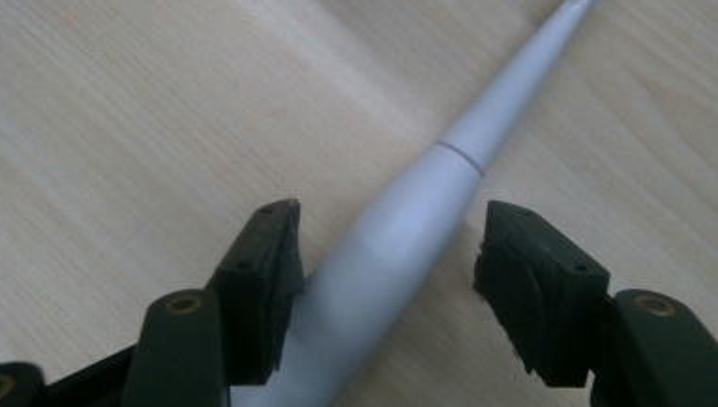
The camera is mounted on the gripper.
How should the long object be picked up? Close the fingers gently across its thicker part, since its smooth, tapered shape could slip.
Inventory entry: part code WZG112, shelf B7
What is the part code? WZG112
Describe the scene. A smooth, pale grey-white object lies diagonally on a light wood-grain surface, narrowing toward the top right, with a thin line around it partway along. Two dark gripper fingers reach in from the lower left and lower right, on either side of it.
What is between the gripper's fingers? A pale, smooth, tapered object
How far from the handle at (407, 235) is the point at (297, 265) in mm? Close to 33 mm.
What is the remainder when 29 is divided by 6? The remainder is 5, because 6 times 4 is 24.
